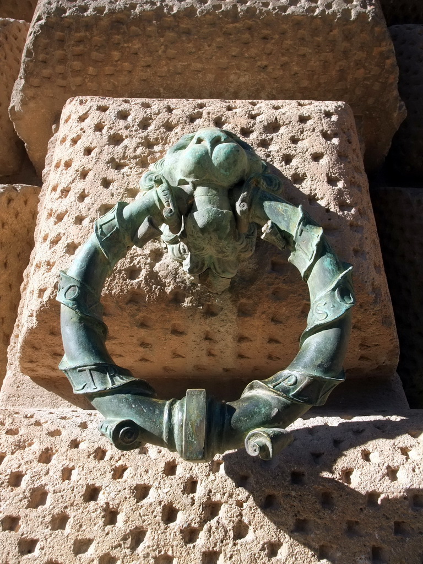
Need depth of the rusticated stone block @ x=160, y=283 from the camera. Report lengths in m. Reply in plain English.
The camera's distance to the rusticated stone block @ x=160, y=283 comes out to 1.55 meters.
Compare the depth of the scroll-shaped metal end @ x=267, y=442 and the sculpted creature head @ x=212, y=202. Which is farther? Reply in plain English.
Of the scroll-shaped metal end @ x=267, y=442 and the sculpted creature head @ x=212, y=202, the more remote from the camera is the sculpted creature head.
Point x=326, y=448 vs point x=413, y=349: is the first one nearer the camera? (yes/no)
yes
Does the camera see point x=291, y=58 from a shorter distance than point x=227, y=182? (yes/no)
no
Find the distance between the scroll-shaped metal end @ x=267, y=442 and the sculpted creature head @ x=212, y=202. Report lengths in m. Reply in plain English.
distance from the scroll-shaped metal end @ x=267, y=442 to the sculpted creature head @ x=212, y=202 is roughly 0.43 meters
Let me check the distance from point x=413, y=349 to point x=326, y=448. Report lengths in m. Reply in plain English.
distance from point x=413, y=349 to point x=326, y=448 is roughly 0.47 meters
